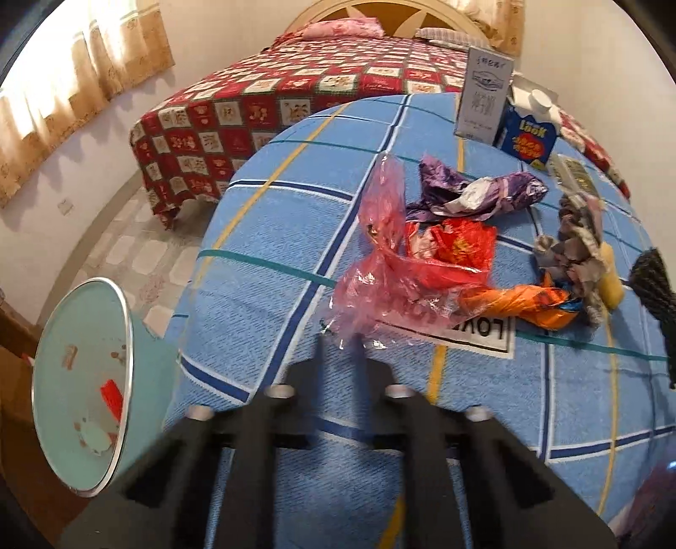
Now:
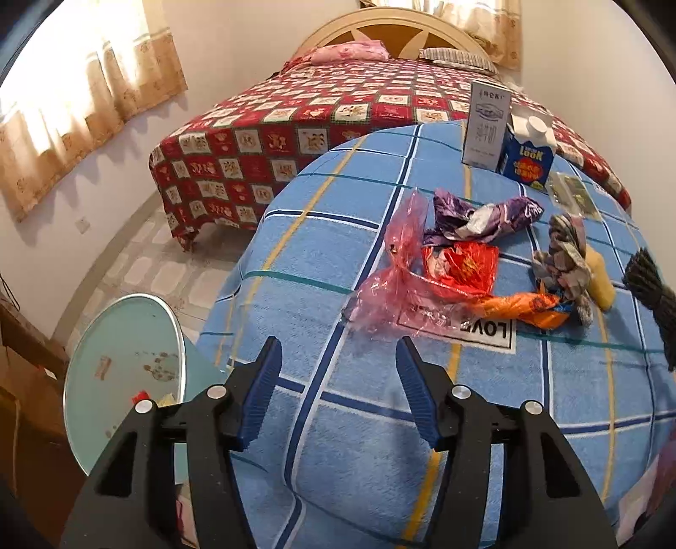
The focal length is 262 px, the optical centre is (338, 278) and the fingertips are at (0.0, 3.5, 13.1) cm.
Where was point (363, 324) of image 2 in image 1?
[325, 317]
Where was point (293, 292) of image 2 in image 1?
[243, 275]
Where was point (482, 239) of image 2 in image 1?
[477, 216]
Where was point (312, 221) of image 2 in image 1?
[275, 191]
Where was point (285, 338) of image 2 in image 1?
[230, 333]
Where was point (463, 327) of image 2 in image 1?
[451, 324]
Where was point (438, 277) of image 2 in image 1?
[422, 260]
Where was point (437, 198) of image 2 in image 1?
[423, 165]
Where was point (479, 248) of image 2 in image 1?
[474, 228]
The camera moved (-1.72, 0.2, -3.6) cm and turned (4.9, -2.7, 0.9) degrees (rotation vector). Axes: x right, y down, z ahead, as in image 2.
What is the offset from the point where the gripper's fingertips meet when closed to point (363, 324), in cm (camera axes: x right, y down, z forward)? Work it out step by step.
Same point in image 1: (325, 317)
Lens distortion: small
Without the rotation = (325, 317) rotated by (-4.9, 2.7, -0.9) degrees = (338, 340)
Disparity in x = 338 − 363 = -25 px
Pixels from centre = 338 − 338 = 0 px
Depth = (focal length × move right − pixels from centre × move ahead) / disparity = (262 × (-1.72) − 0 × (-3.6)) / (-25) = (-450.64 − 0) / (-25) = -450.64 / (-25) = 18.0 cm
Right of the camera = (x − centre x) × depth / focal length = (363 − 338) × 18.0 / 262 = 1.7 cm
Down from the camera = (y − centre y) × depth / focal length = (324 − 278) × 18.0 / 262 = 3.2 cm
Offset = (right, down, depth) − fingertips = (1.7, 3.2, 18.0) − (0.0, 3.5, 13.1) = (1.7, -0.3, 4.9) cm
Between the fingers? no
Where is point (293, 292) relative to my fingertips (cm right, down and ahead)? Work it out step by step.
Same point in image 1: (243, 275)
Lens distortion: too large to triangulate
Depth ≈ 19.1 cm
Right of the camera = (x − centre x) × depth / focal length = (293 − 338) × 19.1 / 262 = -3.3 cm
Down from the camera = (y − centre y) × depth / focal length = (292 − 278) × 19.1 / 262 = 1.0 cm
Offset = (right, down, depth) − fingertips = (-3.3, 1.0, 19.1) − (0.0, 3.5, 13.1) = (-3.3, -2.5, 6.0) cm
Between the fingers? no
